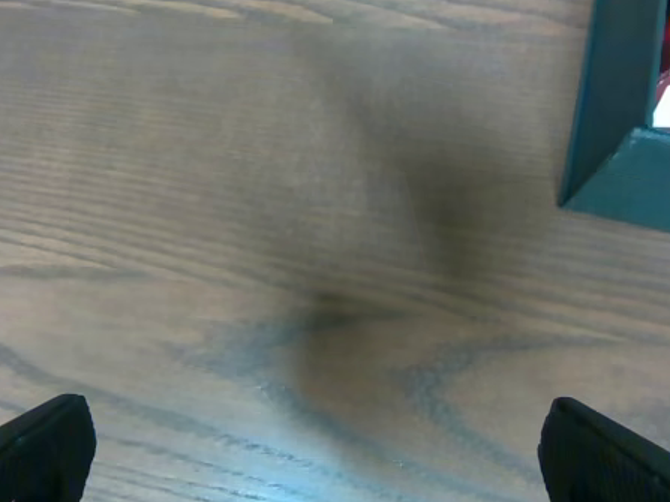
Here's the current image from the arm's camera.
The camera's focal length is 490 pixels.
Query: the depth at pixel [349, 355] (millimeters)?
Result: Around 247 mm.
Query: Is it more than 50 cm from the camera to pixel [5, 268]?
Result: No.
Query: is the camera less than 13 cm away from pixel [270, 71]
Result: No.
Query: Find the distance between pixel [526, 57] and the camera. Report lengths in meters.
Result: Around 0.294 m.
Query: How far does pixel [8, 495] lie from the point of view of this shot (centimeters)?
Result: Around 7.1 cm.
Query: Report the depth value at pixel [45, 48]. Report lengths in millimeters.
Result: Around 319 mm.
